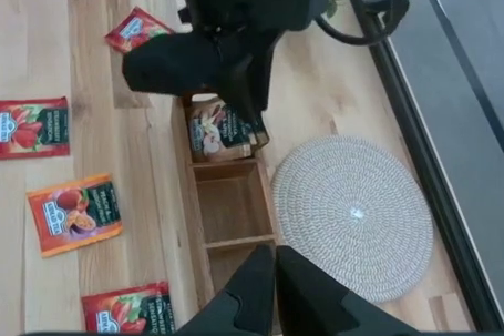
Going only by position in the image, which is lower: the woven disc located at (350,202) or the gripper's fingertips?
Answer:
The gripper's fingertips.
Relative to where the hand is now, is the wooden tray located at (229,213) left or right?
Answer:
Left.
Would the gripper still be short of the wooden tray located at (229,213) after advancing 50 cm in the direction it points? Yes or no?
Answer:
No.
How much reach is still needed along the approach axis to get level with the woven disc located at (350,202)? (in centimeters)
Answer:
Roughly 28.1 cm.
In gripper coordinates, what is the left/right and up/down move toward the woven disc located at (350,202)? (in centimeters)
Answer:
11.5 cm to the right and 9.4 cm down.
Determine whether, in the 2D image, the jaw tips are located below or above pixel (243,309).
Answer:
Above.
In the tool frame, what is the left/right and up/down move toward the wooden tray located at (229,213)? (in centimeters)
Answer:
2.0 cm to the left and 9.1 cm down.
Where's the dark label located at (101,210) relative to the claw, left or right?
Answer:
Left.
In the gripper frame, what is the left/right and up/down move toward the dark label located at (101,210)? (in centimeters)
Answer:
14.3 cm to the left and 7.8 cm down.
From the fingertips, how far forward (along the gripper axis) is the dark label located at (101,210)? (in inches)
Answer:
Roughly 8.7 in.
